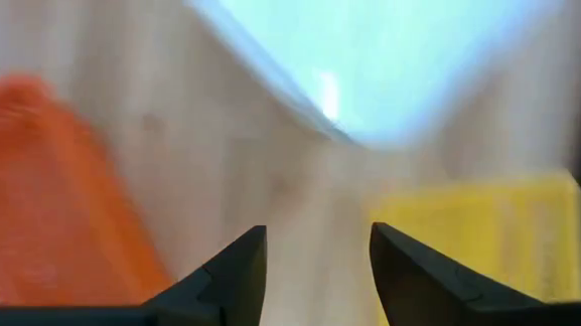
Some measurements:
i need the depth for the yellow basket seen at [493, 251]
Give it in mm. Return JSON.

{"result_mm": 245}

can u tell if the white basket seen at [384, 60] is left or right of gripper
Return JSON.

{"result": "right"}

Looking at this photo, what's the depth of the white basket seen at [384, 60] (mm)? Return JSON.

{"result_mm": 230}

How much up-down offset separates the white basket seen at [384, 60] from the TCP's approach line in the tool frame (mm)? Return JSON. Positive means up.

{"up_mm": 56}

